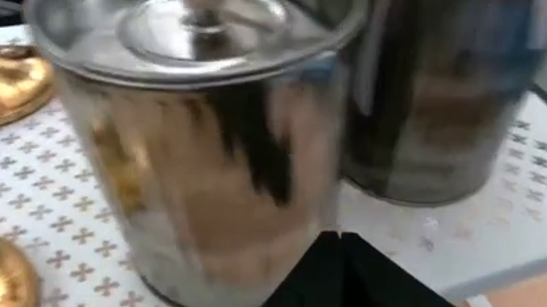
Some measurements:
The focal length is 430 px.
### Estimate depth: the silver tin near (x=206, y=128).
8.8cm

### Ranking the spot at (x=160, y=260) and the spot at (x=52, y=203) by distance from the camera, which comes out farther?
The spot at (x=52, y=203)

### Give me the range from the camera to the spot at (x=49, y=157).
18.6cm

### Which sits closer to the camera, the spot at (x=87, y=61) or the spot at (x=372, y=182), in this frame?
The spot at (x=87, y=61)

### Given the spot at (x=386, y=193) and the spot at (x=289, y=186), return the one farther from the camera.
The spot at (x=386, y=193)

